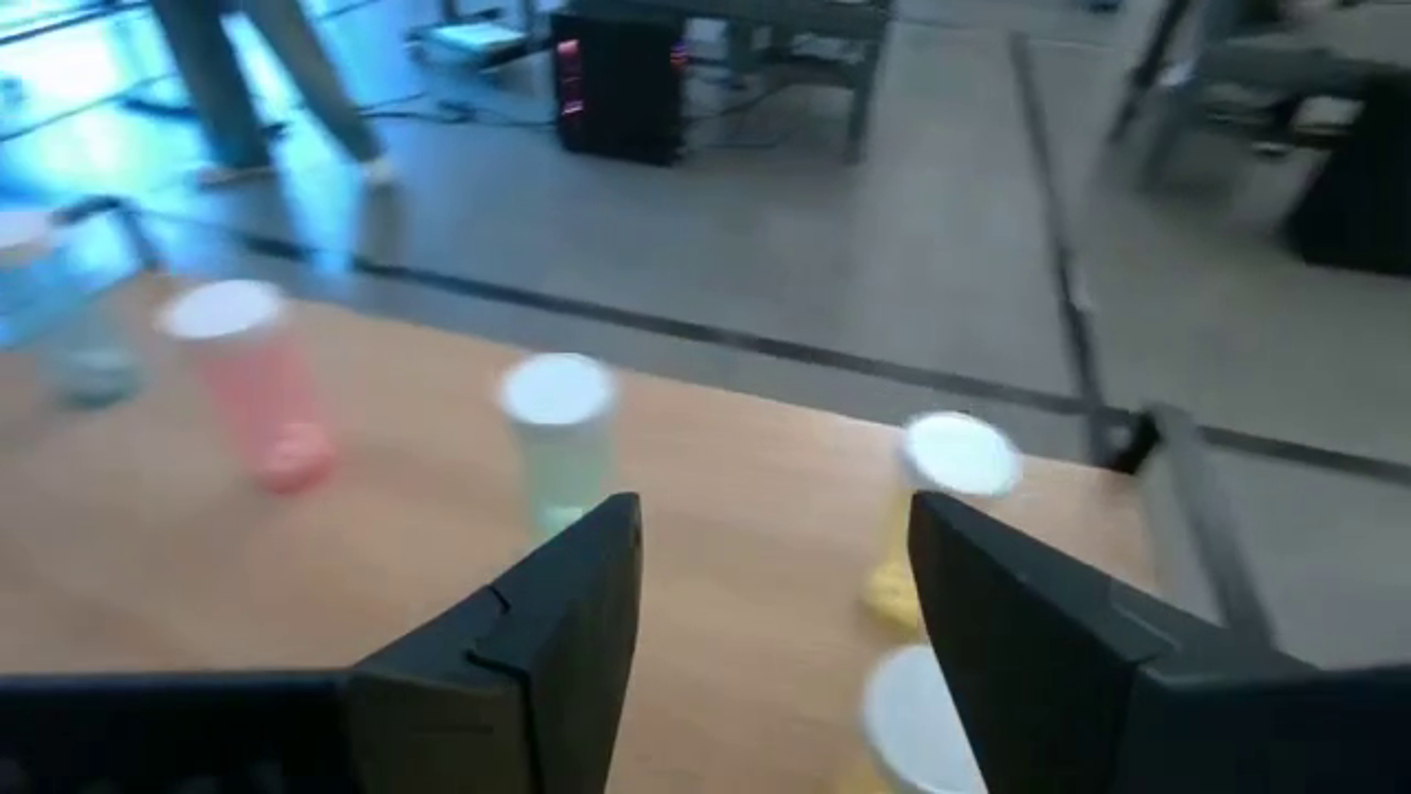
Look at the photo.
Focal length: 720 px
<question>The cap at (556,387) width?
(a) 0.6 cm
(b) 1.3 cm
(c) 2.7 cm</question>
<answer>c</answer>
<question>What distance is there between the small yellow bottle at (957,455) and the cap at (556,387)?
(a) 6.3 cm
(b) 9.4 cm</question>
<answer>b</answer>
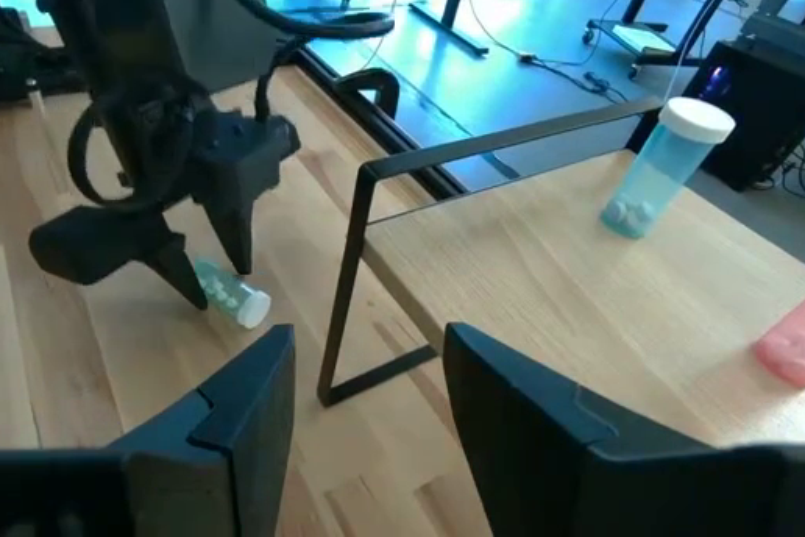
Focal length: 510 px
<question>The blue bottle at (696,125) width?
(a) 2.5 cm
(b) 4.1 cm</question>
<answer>a</answer>
